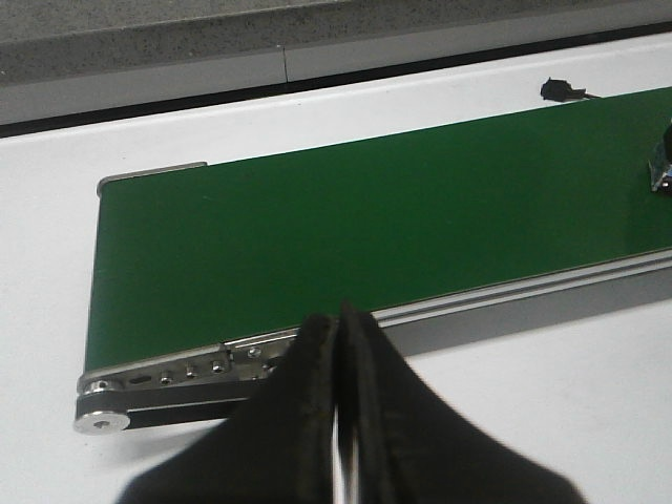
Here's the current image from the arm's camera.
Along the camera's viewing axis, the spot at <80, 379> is 28 cm out.
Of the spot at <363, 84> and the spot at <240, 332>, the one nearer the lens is the spot at <240, 332>.
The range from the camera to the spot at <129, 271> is 33 cm.
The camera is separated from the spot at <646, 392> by 34 cm.
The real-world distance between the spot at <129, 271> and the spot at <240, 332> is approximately 9 cm.
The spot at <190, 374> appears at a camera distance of 29 cm.
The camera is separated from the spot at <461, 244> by 33 cm.
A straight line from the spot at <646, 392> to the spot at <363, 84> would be 39 cm long.
